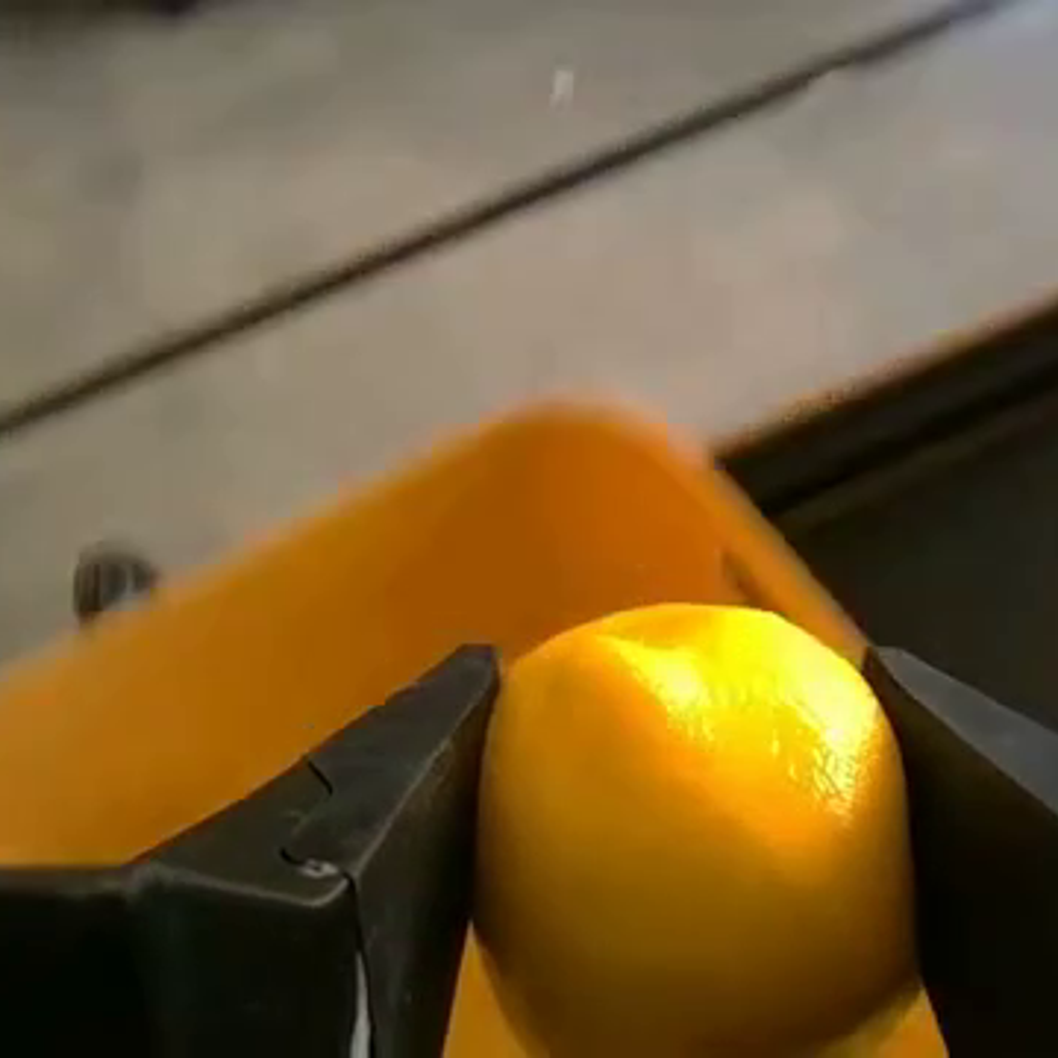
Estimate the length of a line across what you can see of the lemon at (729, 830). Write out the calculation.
Actual span ≈ 4.0 cm
Endpoints: (480, 830), (906, 830)
Apparent span = 906 - 480 = 426 px
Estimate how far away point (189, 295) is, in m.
1.639
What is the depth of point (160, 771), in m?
0.222
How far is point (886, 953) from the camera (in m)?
0.084
